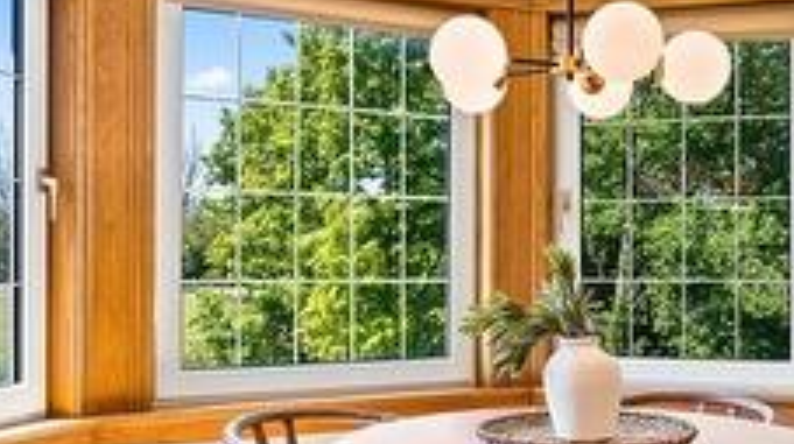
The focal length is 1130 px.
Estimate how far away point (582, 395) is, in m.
2.22
